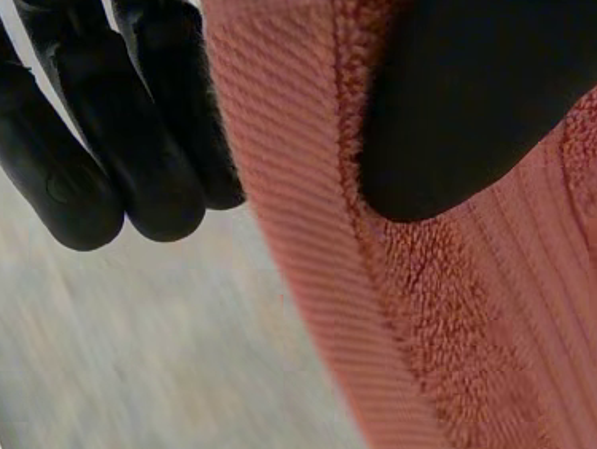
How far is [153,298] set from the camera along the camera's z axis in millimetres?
520

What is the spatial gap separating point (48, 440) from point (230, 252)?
8.84 inches

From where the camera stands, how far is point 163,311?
51.8 centimetres

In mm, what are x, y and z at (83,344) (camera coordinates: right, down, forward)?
(-185, 104, 519)

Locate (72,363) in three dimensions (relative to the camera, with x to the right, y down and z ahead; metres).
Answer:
(-0.194, 0.120, 0.517)

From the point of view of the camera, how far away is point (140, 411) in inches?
19.89

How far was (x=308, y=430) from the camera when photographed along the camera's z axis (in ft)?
1.625

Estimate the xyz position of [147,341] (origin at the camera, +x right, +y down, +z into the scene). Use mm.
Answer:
(-128, 99, 514)

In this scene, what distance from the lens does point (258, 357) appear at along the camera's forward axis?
50.6 cm

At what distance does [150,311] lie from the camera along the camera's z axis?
51.8 cm

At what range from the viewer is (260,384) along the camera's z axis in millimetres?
503

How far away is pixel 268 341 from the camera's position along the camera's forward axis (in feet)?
1.662

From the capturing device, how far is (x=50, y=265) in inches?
21.03

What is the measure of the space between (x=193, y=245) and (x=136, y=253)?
52mm
